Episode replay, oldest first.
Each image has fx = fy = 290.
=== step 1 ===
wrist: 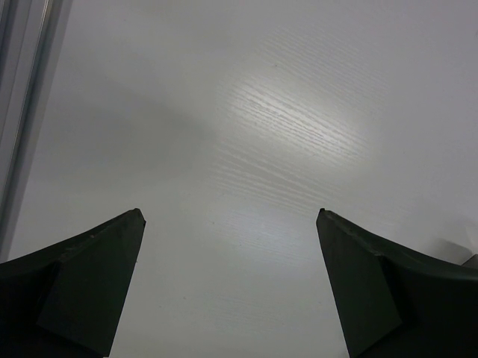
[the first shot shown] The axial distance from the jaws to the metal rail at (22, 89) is 115 mm.
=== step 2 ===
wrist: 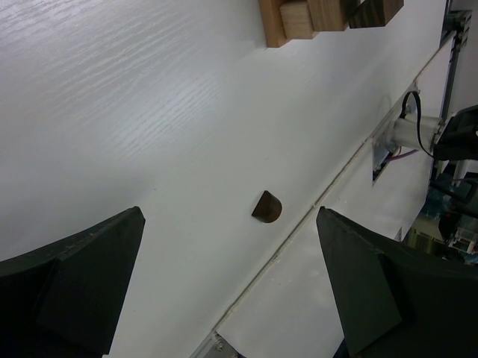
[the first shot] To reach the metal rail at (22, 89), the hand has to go left.
